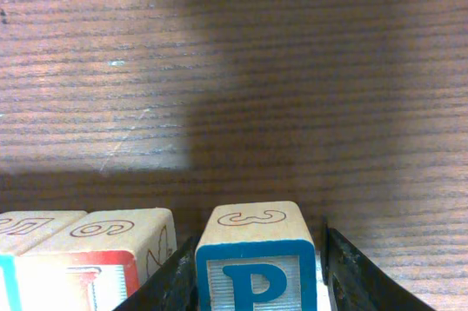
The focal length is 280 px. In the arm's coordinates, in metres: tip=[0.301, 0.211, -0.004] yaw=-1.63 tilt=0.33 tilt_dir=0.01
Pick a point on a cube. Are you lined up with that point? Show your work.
Cube: pixel (255, 248)
Spot straight below the gripper: (256, 258)
Error right in the picture ≈ 0.000 m
Error up in the picture ≈ 0.013 m
Picture right, in the arm's axes = (cos(yaw), sin(yaw)) = (cos(-1.63), sin(-1.63)) = (-0.059, -0.998)
Picture up, in the arm's axes = (-sin(yaw), cos(yaw)) = (0.998, -0.059)
Move = error right × picture right + error up × picture up = 0.000 × (-0.059, -0.998) + 0.013 × (0.998, -0.059) = (0.013, -0.001) m
Target = tip + move = (0.301, 0.211) + (0.013, -0.001) = (0.314, 0.210) m
Length of the move = √(0.013² + (-0.001)²) = 0.013 m
Lined up (within 0.02 m)? 0.013 < 0.02, so yes
